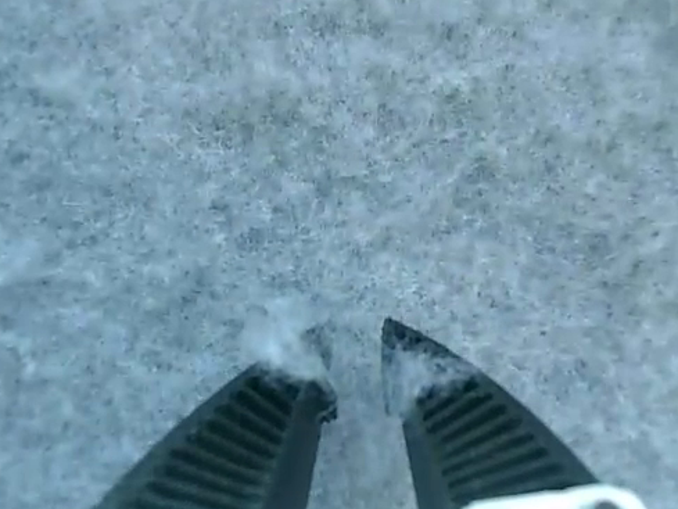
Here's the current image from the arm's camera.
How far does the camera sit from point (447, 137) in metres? Maybe 0.134m.
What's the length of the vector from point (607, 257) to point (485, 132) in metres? It comes to 0.037m.
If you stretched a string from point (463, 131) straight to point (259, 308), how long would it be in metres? Approximately 0.059m.
